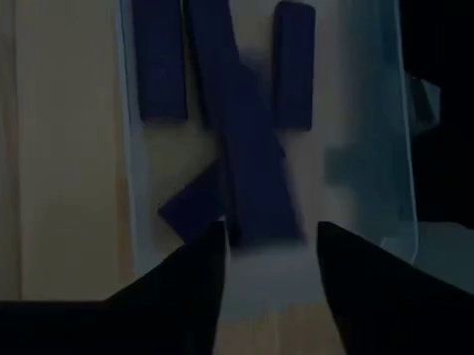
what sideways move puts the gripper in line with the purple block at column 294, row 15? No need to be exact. It comes to 1 in to the right.
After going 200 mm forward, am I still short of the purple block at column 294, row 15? no
